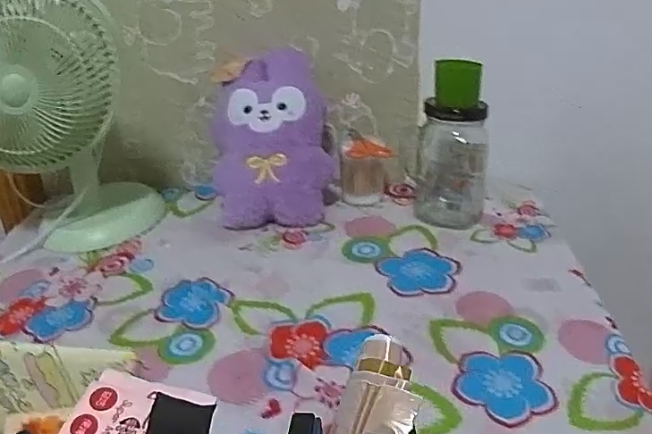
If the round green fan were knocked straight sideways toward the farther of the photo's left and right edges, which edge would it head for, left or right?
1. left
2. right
2. right
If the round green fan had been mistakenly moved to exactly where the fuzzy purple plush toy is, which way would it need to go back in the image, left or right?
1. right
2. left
2. left
